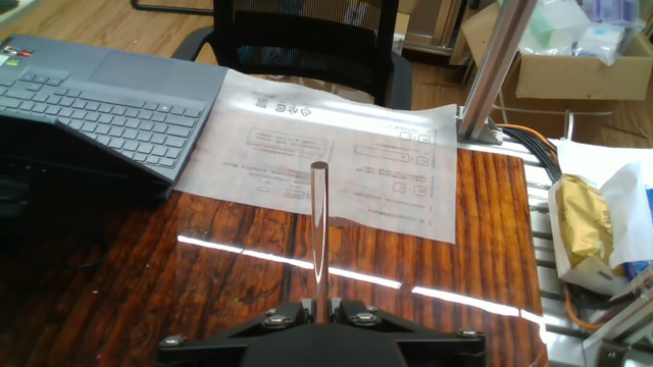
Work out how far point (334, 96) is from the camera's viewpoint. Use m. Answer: 0.693 m
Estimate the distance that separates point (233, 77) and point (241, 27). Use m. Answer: 0.580 m
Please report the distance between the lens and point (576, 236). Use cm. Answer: 48.4 cm
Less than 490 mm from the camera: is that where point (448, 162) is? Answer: no
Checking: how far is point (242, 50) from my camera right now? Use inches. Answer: 50.8 in
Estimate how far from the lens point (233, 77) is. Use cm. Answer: 69.7 cm
